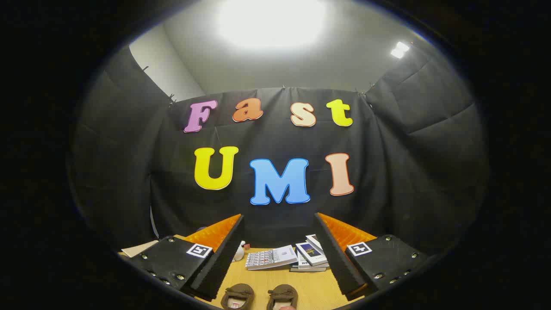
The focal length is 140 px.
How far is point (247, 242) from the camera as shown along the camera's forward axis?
2.329 feet

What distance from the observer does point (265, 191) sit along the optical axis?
80.1 centimetres

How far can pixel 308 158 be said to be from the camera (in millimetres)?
862

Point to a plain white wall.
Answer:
(163, 73)

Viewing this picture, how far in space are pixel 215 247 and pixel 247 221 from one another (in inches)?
30.19

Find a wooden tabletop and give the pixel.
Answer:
(262, 282)

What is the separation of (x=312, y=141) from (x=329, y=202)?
1.490 feet

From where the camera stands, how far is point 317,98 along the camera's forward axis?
102.4cm

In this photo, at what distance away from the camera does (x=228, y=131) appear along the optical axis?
36.44 inches

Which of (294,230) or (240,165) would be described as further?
(240,165)

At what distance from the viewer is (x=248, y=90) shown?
1.059 m

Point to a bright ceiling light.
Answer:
[271, 21]

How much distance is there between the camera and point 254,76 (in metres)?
2.063

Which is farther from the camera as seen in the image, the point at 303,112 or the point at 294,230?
the point at 303,112

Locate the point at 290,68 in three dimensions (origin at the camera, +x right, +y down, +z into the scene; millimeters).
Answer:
(182, -1753, 1876)

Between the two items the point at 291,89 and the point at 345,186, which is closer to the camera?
the point at 345,186

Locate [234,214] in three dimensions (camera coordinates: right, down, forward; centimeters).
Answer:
(-26.8, 37.0, 76.4)

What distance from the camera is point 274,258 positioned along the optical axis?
49.8cm

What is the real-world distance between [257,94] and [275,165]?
2.290 ft

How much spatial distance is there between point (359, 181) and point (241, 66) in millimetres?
2514
